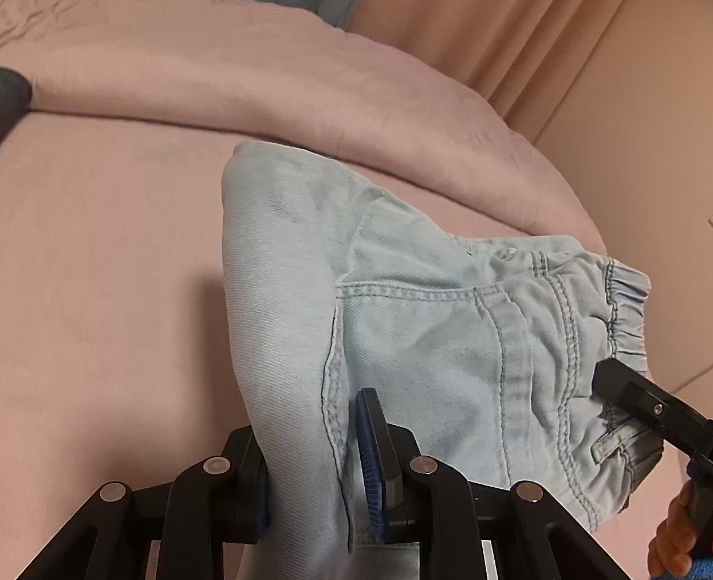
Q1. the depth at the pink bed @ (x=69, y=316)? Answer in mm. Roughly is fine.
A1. about 166 millimetres

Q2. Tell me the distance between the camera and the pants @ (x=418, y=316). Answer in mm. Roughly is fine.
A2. about 156 millimetres

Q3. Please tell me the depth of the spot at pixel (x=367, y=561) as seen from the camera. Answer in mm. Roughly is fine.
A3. about 93 millimetres

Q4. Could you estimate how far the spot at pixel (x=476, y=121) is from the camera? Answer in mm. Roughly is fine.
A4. about 727 millimetres

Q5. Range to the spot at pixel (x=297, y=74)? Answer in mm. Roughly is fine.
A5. about 407 millimetres

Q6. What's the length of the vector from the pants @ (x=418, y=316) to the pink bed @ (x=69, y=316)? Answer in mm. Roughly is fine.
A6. about 205 millimetres

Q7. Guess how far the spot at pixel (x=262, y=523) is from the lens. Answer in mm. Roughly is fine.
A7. about 66 millimetres

